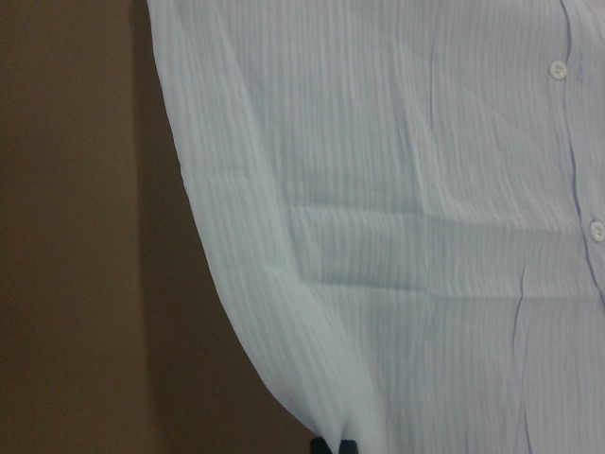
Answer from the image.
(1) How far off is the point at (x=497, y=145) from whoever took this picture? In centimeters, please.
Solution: 26.6 centimeters
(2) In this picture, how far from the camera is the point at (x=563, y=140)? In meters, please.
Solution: 0.280 meters
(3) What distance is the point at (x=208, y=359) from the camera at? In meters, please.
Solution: 0.205 meters
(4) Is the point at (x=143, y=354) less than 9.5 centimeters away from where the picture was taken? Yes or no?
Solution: no
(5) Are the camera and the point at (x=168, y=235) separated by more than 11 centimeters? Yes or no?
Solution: yes
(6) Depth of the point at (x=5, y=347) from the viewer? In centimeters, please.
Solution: 18.7 centimeters
